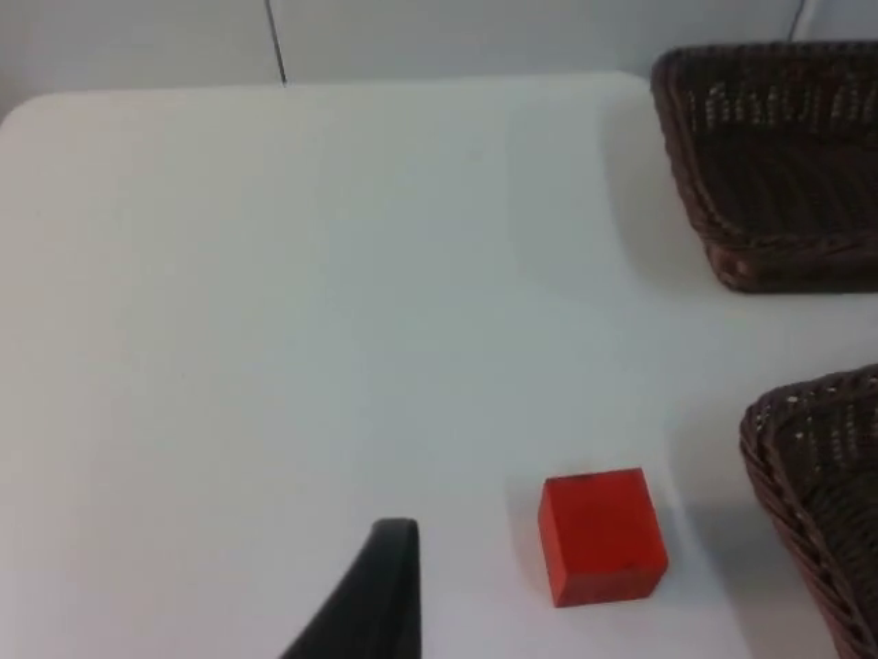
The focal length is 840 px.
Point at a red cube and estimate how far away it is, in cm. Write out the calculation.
Pixel: (600, 536)
Endpoints: (594, 472), (610, 601)
Apparent size = √((610 - 594)² + (601 - 472)²) = 130 px
Physical size ≈ 6.4 cm
Distance from the camera = focal length × physical size / apparent size = 840 × 6.4 / 130 = 41.4 cm
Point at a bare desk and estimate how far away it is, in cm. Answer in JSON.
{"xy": [302, 302], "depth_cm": 53.6}
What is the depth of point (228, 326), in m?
0.526
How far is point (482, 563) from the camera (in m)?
0.434
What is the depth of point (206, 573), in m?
0.432
